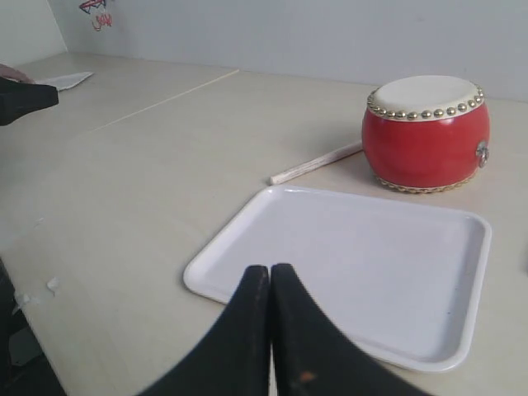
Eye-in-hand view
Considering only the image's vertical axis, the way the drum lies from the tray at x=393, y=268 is up.
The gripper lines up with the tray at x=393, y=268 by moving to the right.
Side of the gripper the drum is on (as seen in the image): right
